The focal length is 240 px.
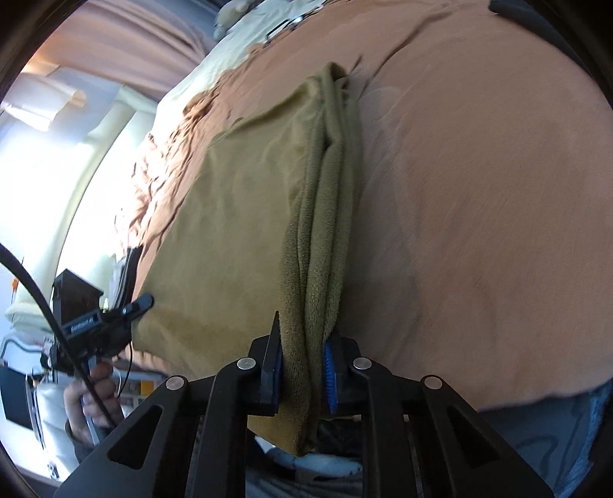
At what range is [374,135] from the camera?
20.9cm

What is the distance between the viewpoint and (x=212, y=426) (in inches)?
2.02

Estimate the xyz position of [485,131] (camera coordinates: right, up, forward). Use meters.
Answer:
(0.144, 0.104, 0.139)

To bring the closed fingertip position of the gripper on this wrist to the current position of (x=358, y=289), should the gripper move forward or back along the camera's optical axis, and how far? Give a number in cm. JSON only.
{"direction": "forward", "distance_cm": 4.7}

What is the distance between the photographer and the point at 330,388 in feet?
0.250

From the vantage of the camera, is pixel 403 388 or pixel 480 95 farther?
pixel 480 95

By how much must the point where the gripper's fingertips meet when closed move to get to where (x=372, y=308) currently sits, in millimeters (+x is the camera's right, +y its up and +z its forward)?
(45, 4, 36)

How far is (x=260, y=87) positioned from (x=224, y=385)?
640mm

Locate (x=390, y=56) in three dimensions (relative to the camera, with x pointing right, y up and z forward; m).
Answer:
(0.115, 0.282, 0.237)

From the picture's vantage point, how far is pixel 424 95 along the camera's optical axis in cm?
18.5

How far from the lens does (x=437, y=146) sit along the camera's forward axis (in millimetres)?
165

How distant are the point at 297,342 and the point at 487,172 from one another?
6.66 inches

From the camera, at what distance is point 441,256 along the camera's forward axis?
0.144 metres

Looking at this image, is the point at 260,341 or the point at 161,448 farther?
the point at 260,341

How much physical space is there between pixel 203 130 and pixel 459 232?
0.791 m

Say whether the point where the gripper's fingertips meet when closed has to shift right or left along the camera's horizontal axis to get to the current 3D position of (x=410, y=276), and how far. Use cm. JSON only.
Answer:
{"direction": "right", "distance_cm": 6.8}

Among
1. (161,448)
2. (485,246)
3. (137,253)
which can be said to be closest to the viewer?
(161,448)

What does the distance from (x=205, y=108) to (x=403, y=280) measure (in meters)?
0.850

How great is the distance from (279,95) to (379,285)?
0.408 meters

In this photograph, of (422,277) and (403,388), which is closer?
(403,388)

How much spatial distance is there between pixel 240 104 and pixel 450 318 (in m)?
0.662

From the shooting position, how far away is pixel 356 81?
0.259m

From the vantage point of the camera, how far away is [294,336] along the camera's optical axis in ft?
0.319

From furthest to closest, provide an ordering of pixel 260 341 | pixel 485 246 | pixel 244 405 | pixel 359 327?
pixel 359 327 > pixel 485 246 > pixel 260 341 > pixel 244 405

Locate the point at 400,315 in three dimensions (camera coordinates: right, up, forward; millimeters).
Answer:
(62, -36, 152)

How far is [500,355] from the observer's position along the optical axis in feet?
0.335

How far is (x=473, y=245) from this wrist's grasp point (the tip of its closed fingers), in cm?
11.5
